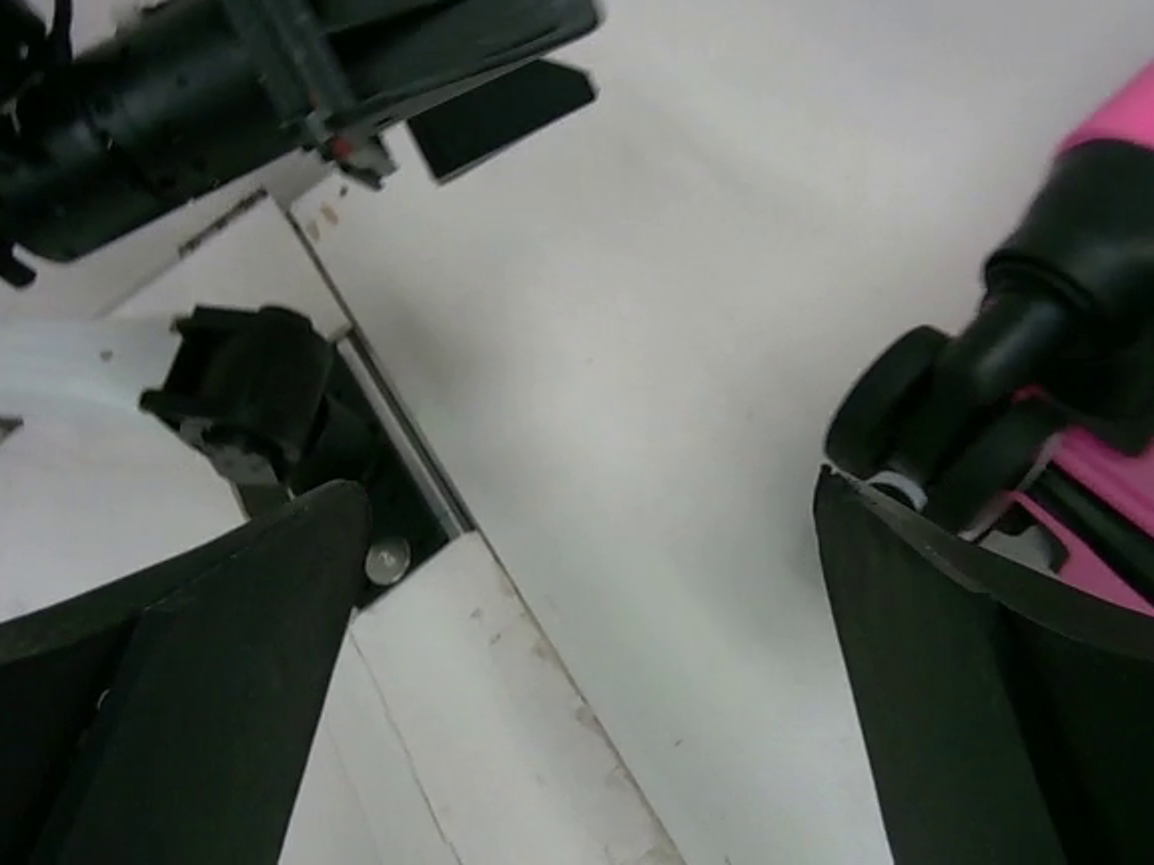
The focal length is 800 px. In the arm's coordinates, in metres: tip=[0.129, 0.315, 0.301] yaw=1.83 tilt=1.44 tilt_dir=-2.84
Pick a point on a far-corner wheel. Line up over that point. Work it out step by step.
Far-corner wheel: pixel (868, 419)
Spot straight below the gripper: (781, 727)
Error right in the picture ~ 0.056 m
Error up in the picture ~ 0.052 m
Picture right, in the arm's axes = (cos(yaw), sin(yaw)) = (cos(1.83), sin(1.83)) = (-0.256, 0.967)
Picture up, in the arm's axes = (-sin(yaw), cos(yaw)) = (-0.967, -0.256)
Move = error right * picture right + error up * picture up = 0.056 * (-0.256, 0.967) + 0.052 * (-0.967, -0.256) = (-0.065, 0.041) m
Target = tip + move = (0.129, 0.315) + (-0.065, 0.041) = (0.064, 0.356) m
Distance to move = sqrt((-0.065)**2 + 0.041**2) = 0.077 m
Already lined up (within 0.02 m)? 0.077 >= 0.02, so no
